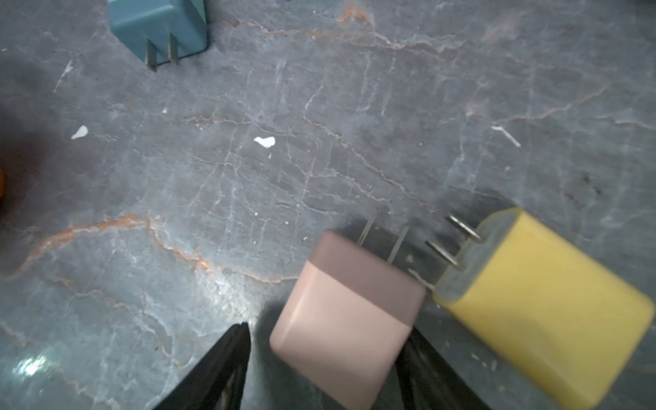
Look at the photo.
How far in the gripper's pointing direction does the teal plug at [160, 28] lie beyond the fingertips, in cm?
8.1 centimetres

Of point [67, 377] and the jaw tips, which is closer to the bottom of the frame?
point [67, 377]

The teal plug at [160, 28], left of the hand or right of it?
left

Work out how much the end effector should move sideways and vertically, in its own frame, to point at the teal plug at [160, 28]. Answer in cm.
left by 8.5 centimetres and up by 11.1 centimetres

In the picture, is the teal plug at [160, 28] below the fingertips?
no

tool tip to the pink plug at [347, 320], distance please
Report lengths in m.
0.025 metres

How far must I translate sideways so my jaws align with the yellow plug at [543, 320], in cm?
right by 6.7 centimetres

